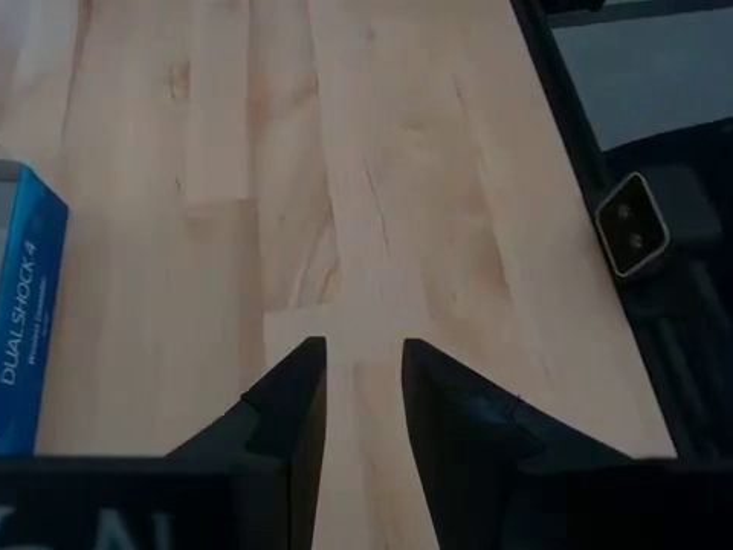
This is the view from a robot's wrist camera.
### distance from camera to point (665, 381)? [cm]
26.7

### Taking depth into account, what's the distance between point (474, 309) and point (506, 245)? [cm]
4.6

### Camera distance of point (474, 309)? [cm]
28.3

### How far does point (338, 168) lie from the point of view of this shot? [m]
0.321

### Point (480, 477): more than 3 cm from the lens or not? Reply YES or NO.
YES

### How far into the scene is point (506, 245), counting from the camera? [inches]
11.8

